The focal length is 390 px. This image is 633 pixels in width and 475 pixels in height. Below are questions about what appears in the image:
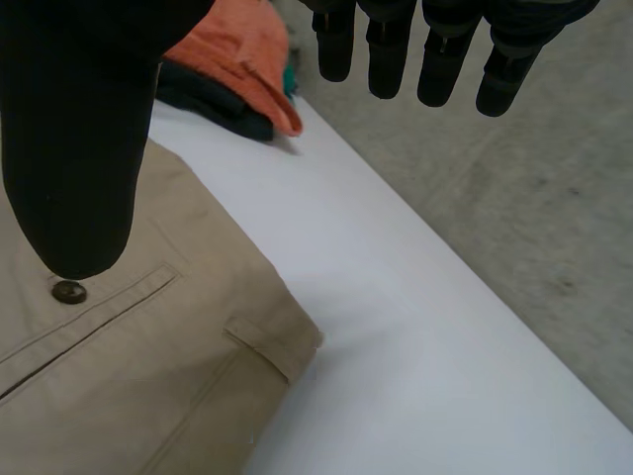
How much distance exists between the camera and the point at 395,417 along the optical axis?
27.5 cm

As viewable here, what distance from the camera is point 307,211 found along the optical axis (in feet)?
1.417

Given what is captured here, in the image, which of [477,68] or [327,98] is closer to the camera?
[477,68]

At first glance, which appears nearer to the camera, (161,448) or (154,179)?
(161,448)

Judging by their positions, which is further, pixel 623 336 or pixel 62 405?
pixel 623 336

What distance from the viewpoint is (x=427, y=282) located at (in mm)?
463

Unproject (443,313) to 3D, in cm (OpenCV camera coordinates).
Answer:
(14.3, 8.6, 42.7)

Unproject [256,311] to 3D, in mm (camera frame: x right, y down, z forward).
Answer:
(-38, 51, 260)

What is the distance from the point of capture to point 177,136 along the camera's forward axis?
0.408m

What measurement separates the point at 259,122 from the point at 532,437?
43.6 centimetres

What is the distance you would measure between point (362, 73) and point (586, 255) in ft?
1.493

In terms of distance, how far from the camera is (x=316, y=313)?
12.32 inches

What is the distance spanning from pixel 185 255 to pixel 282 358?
0.094 meters

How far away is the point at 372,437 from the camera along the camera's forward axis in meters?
0.251

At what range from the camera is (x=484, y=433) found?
31.2 centimetres

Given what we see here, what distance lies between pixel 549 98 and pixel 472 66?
0.119 meters

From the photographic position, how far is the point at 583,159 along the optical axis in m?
0.481

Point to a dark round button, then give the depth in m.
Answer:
(68, 291), 0.192 m
